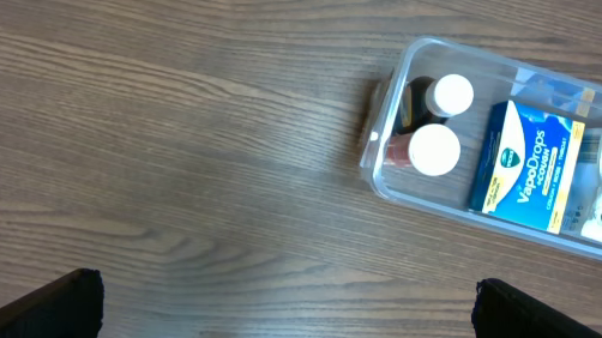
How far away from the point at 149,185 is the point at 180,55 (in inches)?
5.24

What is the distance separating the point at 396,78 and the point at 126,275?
31.4 cm

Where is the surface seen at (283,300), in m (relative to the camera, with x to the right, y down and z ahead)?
(-0.018, 0.132, 0.398)

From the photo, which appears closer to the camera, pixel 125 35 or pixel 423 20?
pixel 125 35

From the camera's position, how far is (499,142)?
0.380 metres

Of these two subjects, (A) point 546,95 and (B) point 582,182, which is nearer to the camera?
(A) point 546,95

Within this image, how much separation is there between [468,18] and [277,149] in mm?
244

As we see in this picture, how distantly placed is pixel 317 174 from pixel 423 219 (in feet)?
0.397

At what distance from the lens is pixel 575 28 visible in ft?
1.378

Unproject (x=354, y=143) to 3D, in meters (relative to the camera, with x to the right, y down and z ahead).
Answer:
(0.054, -0.027, 0.400)

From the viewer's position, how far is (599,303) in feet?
1.414

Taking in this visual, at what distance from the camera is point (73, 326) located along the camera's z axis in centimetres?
8.2

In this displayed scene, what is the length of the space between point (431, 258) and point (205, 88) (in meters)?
0.290

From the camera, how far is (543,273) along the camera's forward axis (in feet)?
1.392

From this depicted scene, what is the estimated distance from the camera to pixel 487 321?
0.092 meters

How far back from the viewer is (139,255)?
0.384 m

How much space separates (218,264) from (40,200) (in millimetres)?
187

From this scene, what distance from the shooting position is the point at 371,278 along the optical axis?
0.406 m

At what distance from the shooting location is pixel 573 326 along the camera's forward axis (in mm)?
71

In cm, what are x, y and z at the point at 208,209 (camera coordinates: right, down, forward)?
(-9.3, 4.0, 38.9)
